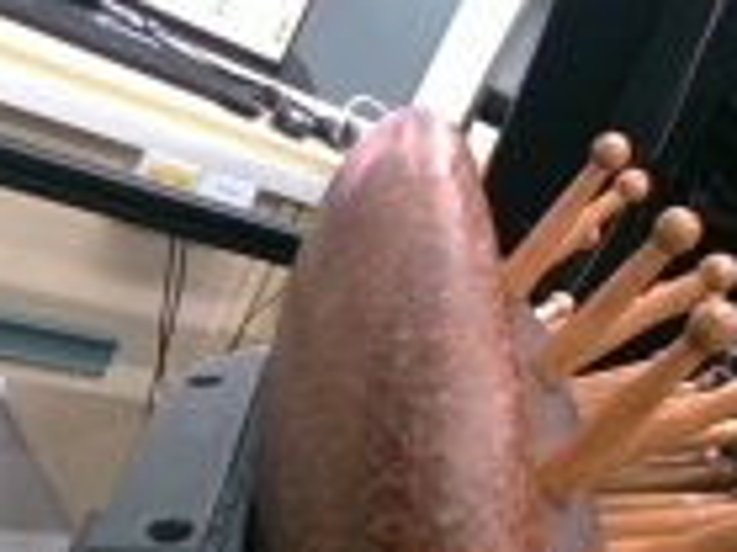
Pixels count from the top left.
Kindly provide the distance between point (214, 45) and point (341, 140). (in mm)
approx. 244 millimeters

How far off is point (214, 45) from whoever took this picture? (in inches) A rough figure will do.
approx. 70 inches

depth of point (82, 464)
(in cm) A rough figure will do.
approx. 184 centimeters

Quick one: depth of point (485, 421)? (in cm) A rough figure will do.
approx. 8 centimeters

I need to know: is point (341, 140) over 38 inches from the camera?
yes

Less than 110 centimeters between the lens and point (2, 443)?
no

